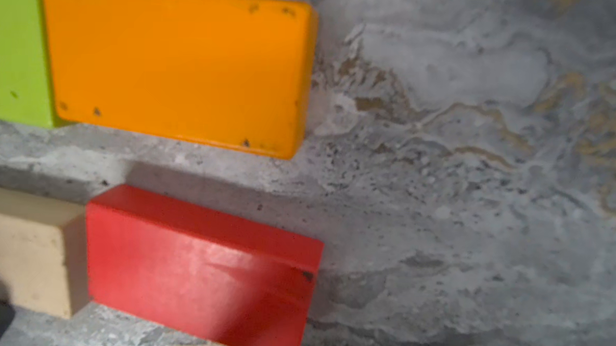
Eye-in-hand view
What length does the red block at (194, 268) have? Roughly 2.4 inches
From where this photo was taken, how far away is the red block at (194, 268)? Roughly 3.4 inches
